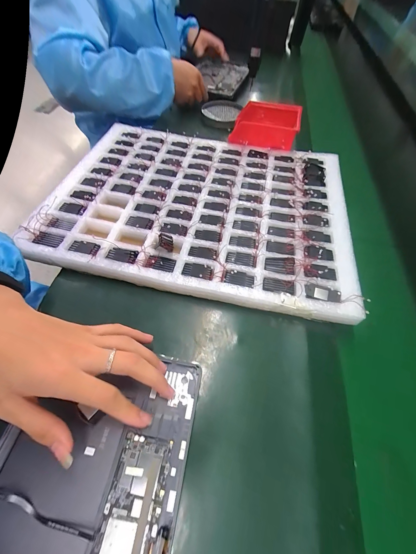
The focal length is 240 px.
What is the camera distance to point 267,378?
0.28m

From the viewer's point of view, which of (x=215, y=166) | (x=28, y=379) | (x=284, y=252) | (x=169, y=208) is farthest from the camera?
(x=215, y=166)

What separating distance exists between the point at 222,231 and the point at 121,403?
26.3 cm

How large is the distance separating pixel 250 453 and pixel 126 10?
90.3 centimetres

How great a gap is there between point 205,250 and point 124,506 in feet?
0.92

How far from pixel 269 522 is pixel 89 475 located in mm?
166

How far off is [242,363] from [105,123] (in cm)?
87.7

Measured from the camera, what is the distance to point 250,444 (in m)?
0.25

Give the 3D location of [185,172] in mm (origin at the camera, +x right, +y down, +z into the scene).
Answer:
(-42, -199, 460)

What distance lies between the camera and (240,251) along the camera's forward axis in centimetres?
35.1

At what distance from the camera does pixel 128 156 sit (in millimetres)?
480

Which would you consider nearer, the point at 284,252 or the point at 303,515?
the point at 303,515

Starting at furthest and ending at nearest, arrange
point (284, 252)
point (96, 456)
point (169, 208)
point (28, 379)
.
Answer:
point (169, 208), point (284, 252), point (96, 456), point (28, 379)

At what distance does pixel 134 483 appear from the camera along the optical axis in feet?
0.67

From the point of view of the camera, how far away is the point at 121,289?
333 millimetres

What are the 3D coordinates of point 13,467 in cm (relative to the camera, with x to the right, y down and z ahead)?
(-16.8, 16.5, 20.8)

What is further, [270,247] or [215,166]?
[215,166]

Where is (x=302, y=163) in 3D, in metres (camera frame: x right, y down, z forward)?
(0.194, -0.233, 0.493)

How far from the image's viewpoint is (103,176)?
0.43 meters

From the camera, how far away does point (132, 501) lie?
0.20 metres

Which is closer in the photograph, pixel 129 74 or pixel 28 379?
pixel 28 379

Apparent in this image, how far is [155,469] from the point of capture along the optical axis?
0.684 ft

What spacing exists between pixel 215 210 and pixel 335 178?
0.26m
